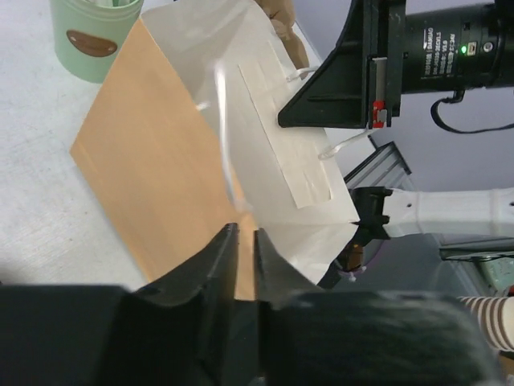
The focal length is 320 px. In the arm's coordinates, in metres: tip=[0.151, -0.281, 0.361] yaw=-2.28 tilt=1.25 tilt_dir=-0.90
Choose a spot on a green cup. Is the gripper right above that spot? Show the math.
Green cup: pixel (90, 31)
Where the gripper would land: (134, 274)
Gap right in the picture ~ -0.102 m
Gap up in the picture ~ 0.274 m
Picture right, in the arm's axes = (cos(yaw), sin(yaw)) = (cos(-2.28), sin(-2.28)) = (-0.651, -0.759)
Picture up, in the arm's axes = (-sin(yaw), cos(yaw)) = (0.759, -0.651)
Move = gap right * picture right + gap up * picture up = -0.102 * (-0.651, -0.759) + 0.274 * (0.759, -0.651) = (0.274, -0.101) m
New position = tip + move = (0.151, -0.281) + (0.274, -0.101) = (0.425, -0.382) m
Length of the move = sqrt(0.274**2 + (-0.101)**2) = 0.292 m
Lined up (within 0.02 m)? 0.292 >= 0.02, so no
